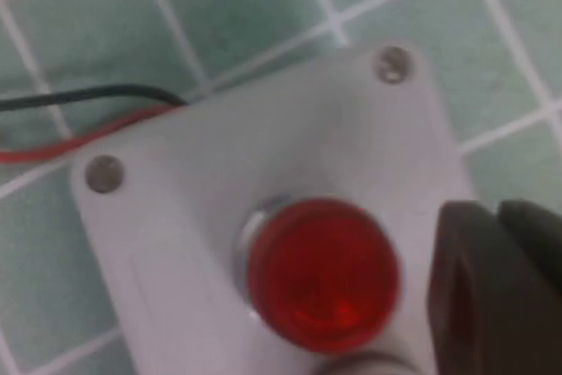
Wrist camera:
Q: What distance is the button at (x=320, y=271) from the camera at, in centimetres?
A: ~12.7 centimetres.
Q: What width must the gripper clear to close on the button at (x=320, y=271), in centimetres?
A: ~2.9 centimetres.
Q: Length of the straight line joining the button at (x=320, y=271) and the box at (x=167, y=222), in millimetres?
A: ~30 millimetres.
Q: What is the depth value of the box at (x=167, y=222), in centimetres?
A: ~14.2 centimetres.
